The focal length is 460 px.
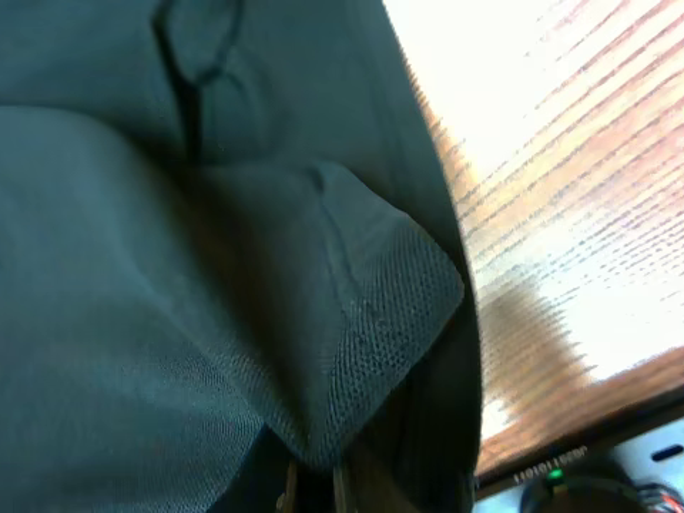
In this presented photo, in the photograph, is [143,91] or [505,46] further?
[143,91]

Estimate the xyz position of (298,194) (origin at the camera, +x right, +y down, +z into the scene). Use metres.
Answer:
(-0.024, -0.034, 0.253)

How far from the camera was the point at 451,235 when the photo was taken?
0.256 m

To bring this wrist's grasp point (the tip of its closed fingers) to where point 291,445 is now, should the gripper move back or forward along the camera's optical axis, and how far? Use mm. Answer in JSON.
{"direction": "back", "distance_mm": 24}

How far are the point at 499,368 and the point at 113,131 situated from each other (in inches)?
10.61

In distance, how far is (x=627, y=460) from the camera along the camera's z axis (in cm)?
26.9

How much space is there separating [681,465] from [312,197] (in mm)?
250

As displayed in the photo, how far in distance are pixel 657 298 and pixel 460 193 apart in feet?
0.384

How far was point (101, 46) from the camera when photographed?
0.258 metres

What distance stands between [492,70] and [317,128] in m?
0.095

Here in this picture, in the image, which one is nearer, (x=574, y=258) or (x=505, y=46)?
(x=505, y=46)

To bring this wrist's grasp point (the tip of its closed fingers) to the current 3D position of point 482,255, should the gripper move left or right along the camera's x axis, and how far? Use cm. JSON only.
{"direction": "right", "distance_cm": 8.5}

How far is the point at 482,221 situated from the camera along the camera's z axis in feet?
0.860

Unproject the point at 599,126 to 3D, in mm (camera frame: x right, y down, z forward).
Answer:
(128, -65, 237)

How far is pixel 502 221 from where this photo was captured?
26.0cm

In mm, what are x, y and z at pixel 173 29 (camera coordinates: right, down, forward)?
(-95, -127, 251)

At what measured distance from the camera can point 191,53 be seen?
254 millimetres

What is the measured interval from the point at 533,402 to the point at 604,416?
0.121ft

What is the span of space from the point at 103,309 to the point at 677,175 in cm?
32.2

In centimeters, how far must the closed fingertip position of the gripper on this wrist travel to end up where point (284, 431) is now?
2.2

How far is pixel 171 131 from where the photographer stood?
0.855 ft

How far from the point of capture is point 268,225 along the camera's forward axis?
0.831ft

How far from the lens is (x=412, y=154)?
0.832ft

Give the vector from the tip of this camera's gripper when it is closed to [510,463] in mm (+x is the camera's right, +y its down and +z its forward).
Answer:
(99, 80, 166)

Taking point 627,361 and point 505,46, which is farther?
point 627,361
